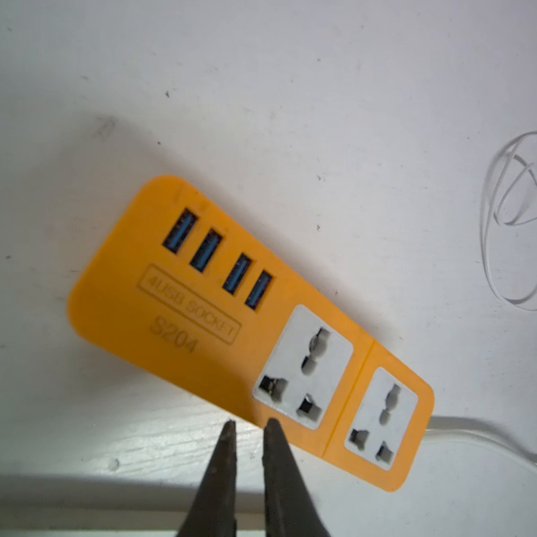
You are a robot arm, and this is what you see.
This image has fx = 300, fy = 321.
Query: Gripper needs to face the power strip. What's the shift across and up/down? Use a full sentence.
Result: To line the gripper up with the power strip, it should move 0.3 cm to the left and 2.3 cm up.
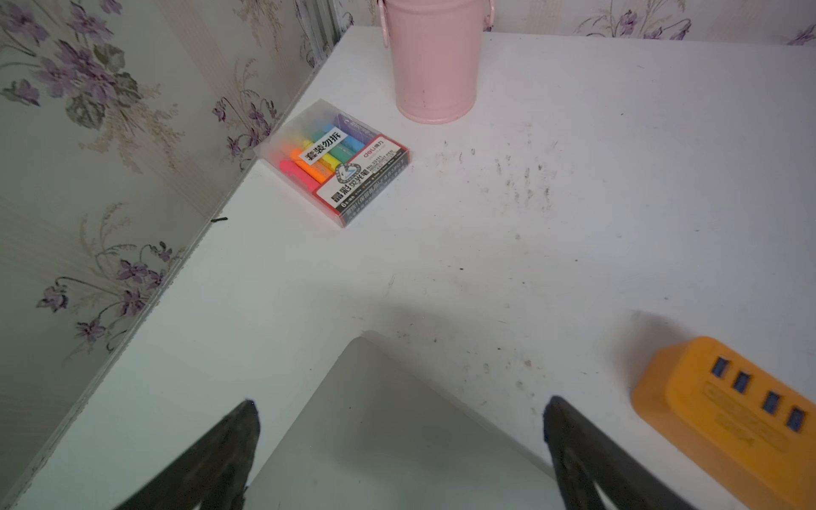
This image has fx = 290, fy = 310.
Query: Gripper needs to face the highlighter pack at (x=340, y=162). What's the shift across and up/down? Use a full sentence.
Result: To line the gripper up with the highlighter pack at (x=340, y=162), it should move 6.6 cm to the left and 3.3 cm up.
